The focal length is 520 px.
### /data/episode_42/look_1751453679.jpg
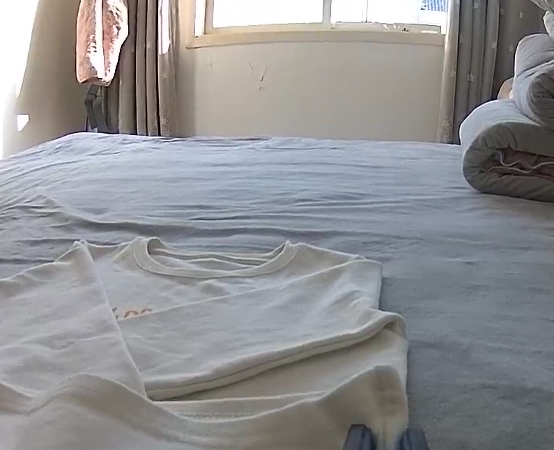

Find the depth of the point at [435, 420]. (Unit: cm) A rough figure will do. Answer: Roughly 23 cm.
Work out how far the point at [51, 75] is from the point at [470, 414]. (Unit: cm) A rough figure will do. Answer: Roughly 278 cm.
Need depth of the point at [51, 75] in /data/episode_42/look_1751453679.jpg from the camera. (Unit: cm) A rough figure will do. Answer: Roughly 250 cm.
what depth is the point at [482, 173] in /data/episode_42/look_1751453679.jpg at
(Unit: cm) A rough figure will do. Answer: Roughly 79 cm.
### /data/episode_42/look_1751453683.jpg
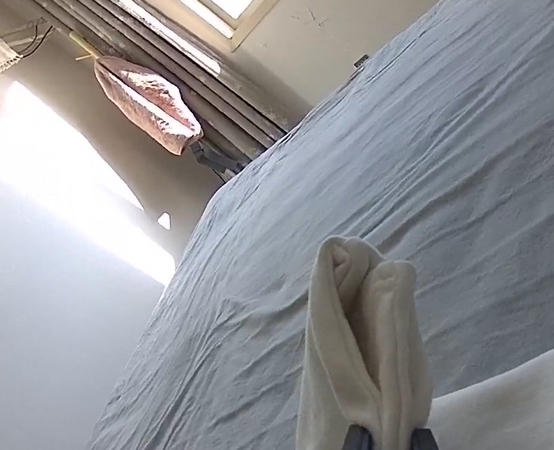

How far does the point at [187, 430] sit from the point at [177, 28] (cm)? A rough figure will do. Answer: Roughly 246 cm.
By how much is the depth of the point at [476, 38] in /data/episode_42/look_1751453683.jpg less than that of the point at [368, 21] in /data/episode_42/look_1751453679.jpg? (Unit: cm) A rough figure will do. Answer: 188 cm.
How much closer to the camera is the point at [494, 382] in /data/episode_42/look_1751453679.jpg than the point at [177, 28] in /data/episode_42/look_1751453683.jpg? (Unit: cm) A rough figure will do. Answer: 240 cm.
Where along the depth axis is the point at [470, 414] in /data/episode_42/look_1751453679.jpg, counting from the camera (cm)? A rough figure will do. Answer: Roughly 23 cm.
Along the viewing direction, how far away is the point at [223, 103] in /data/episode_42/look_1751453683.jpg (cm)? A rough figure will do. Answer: Roughly 271 cm.
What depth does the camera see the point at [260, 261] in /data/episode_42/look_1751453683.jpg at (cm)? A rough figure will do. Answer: Roughly 88 cm.
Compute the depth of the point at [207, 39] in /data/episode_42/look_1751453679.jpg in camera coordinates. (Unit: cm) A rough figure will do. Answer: Roughly 273 cm.
